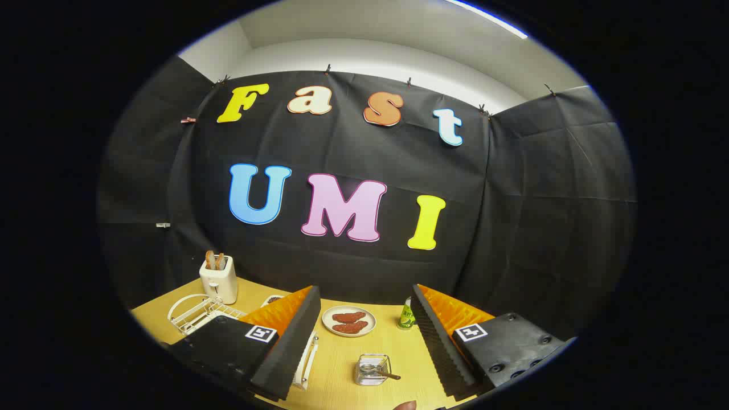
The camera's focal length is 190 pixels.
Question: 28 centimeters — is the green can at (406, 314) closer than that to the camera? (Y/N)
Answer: N

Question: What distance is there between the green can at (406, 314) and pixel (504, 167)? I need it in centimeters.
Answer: 95.8 centimeters

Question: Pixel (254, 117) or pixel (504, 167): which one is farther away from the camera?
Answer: Pixel (504, 167)

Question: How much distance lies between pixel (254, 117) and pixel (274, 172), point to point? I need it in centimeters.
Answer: 38.9 centimeters

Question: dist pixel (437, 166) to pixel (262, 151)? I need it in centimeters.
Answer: 83.0 centimeters

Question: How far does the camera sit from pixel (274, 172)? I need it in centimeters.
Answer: 73.3 centimeters

